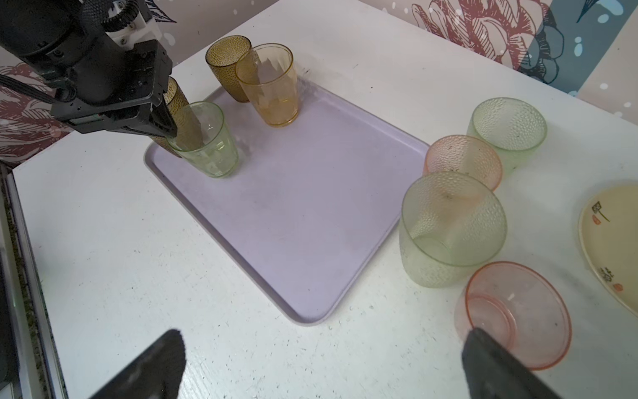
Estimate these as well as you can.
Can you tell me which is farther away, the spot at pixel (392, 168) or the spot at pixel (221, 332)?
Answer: The spot at pixel (392, 168)
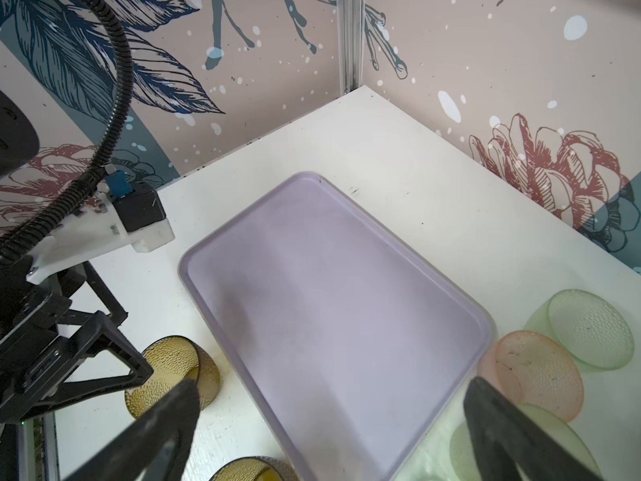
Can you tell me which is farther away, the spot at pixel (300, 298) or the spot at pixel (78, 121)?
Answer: The spot at pixel (78, 121)
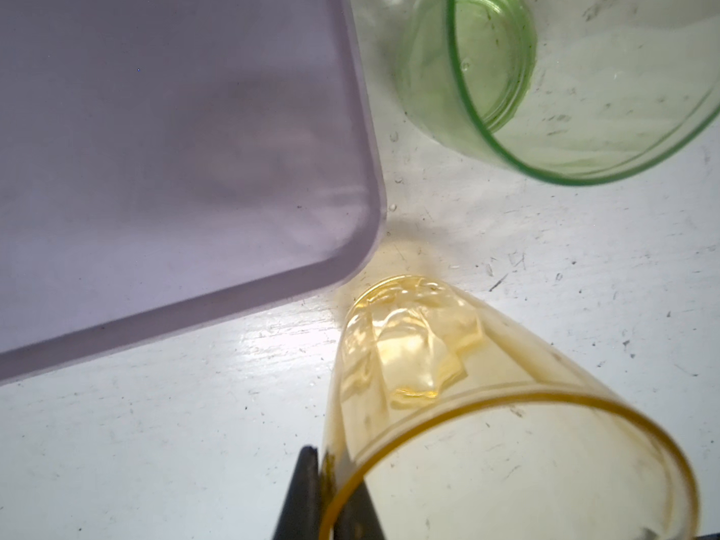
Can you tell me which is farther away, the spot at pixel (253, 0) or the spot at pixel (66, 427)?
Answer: The spot at pixel (66, 427)
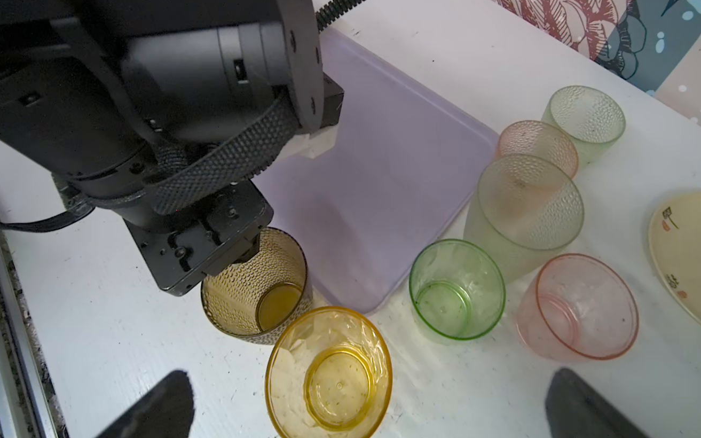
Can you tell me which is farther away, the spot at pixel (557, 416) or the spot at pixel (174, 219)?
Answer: The spot at pixel (174, 219)
